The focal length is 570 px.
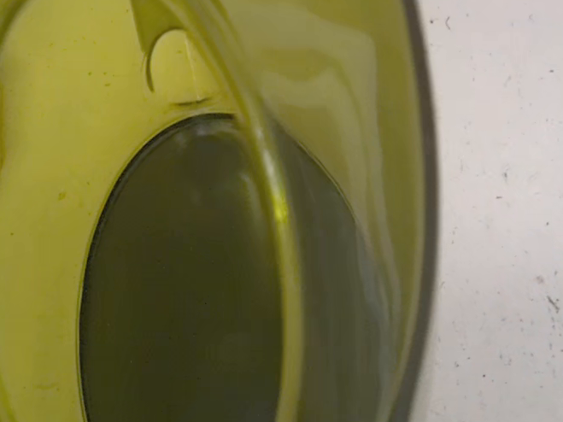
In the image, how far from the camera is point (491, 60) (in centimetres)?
24.9

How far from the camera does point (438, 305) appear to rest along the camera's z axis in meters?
0.209

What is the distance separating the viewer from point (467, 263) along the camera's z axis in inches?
8.47

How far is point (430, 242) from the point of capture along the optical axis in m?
0.218

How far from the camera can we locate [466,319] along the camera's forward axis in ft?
0.678

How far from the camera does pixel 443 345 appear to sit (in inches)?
7.97

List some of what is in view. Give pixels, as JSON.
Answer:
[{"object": "translucent olive-green plastic watering can", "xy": [176, 331]}]
